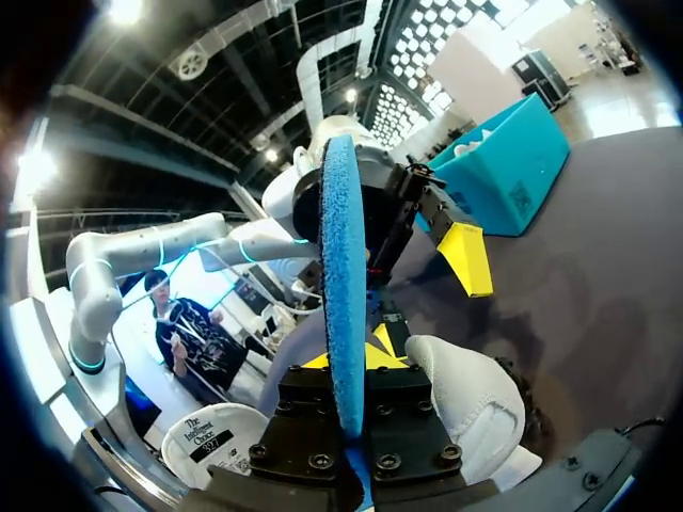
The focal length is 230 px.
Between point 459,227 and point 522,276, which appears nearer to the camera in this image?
point 459,227

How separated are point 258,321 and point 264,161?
4.67m

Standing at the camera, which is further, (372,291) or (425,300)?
(425,300)

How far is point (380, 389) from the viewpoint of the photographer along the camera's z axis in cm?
6.8

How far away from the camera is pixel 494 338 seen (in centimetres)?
18.4

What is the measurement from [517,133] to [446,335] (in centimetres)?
32.0

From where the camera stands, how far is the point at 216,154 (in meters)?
4.37

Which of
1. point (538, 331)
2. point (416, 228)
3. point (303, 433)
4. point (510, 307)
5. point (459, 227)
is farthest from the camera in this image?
point (416, 228)

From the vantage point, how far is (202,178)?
13.391ft

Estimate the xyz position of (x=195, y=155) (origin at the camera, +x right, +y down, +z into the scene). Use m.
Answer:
(-3.794, -2.534, 3.853)

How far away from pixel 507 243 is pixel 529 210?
0.214 feet

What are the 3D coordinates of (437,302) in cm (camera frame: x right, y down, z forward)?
(11.9, 5.9, 31.5)

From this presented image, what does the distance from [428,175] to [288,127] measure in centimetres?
671.9

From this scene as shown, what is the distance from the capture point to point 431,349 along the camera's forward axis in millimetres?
87

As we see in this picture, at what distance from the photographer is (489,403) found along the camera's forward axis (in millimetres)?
63

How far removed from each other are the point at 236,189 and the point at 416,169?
6.71m

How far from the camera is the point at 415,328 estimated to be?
307 mm

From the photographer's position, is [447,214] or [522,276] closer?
[447,214]

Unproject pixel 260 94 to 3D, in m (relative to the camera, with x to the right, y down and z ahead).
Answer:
(-2.186, -3.847, 3.729)

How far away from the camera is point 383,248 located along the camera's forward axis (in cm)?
20.6

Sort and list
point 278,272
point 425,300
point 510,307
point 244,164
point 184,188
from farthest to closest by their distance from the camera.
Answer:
point 244,164 → point 184,188 → point 278,272 → point 425,300 → point 510,307

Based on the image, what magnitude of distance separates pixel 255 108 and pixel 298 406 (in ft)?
19.43

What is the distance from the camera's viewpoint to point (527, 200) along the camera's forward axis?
25.4 centimetres
